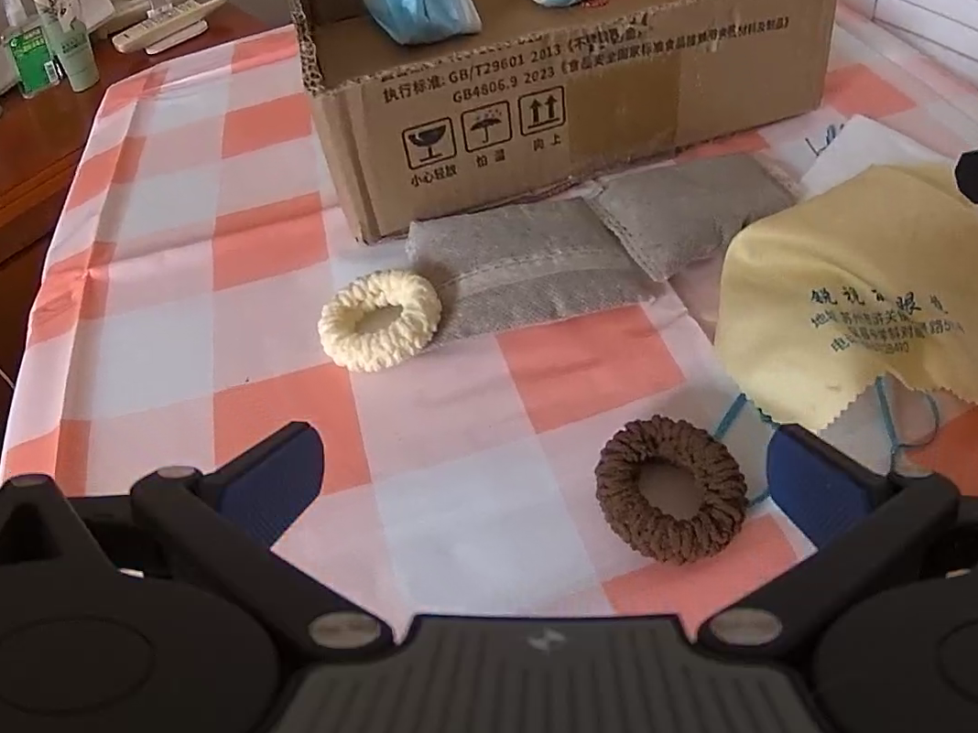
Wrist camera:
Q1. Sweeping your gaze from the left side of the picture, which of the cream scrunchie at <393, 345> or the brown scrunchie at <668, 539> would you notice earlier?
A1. the cream scrunchie

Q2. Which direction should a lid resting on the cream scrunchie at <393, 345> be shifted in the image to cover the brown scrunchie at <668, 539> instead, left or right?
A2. right

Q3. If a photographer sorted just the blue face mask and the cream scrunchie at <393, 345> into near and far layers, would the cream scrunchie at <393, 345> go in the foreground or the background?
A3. the foreground

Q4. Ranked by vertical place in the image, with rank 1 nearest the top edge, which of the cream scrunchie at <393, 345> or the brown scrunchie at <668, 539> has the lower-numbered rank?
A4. the cream scrunchie

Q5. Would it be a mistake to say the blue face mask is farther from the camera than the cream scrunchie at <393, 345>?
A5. no

